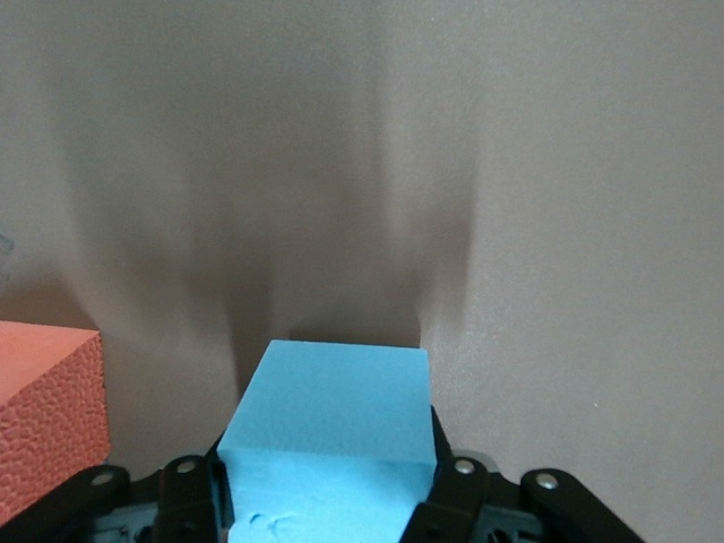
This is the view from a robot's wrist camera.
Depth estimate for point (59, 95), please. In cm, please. 14.8 cm.
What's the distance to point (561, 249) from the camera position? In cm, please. 16.2 cm.
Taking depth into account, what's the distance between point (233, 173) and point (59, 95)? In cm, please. 6.3 cm.
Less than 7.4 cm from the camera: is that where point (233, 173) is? No.
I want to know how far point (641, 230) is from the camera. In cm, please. 16.0 cm.
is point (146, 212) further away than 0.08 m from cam Yes.
